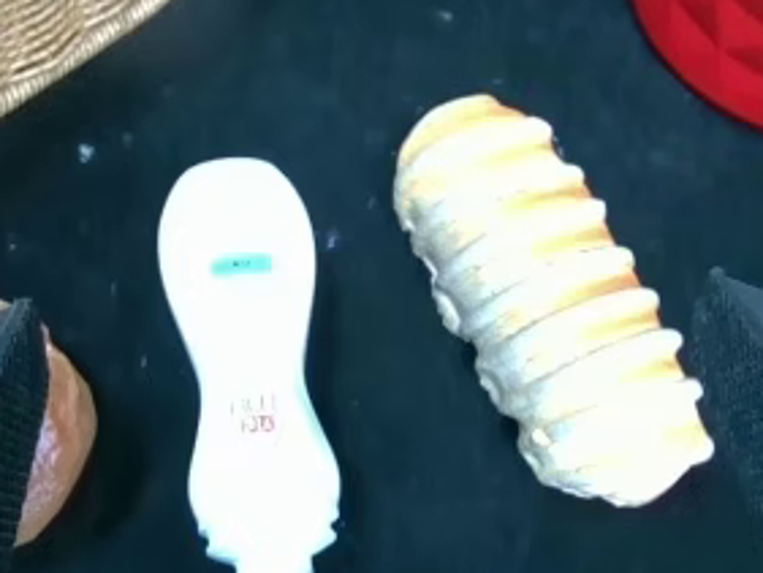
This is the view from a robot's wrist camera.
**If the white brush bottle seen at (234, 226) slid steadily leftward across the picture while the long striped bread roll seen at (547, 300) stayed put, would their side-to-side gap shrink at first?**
No.

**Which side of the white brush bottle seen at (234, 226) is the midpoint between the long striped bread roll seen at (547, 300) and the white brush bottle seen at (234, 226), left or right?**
Right.

